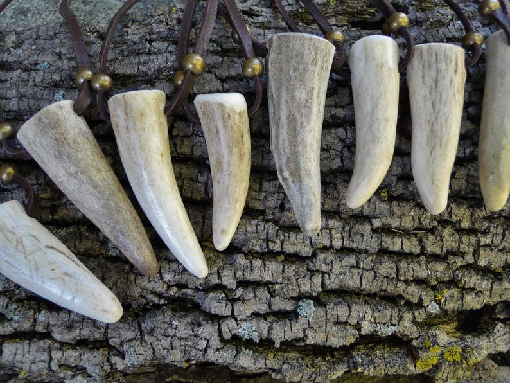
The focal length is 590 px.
The overall length of the tan antler pendant seen at (x=299, y=117) works out to 2.4 in.
Seen from the camera, the tan antler pendant seen at (x=299, y=117) lies at a depth of 7.0 in.
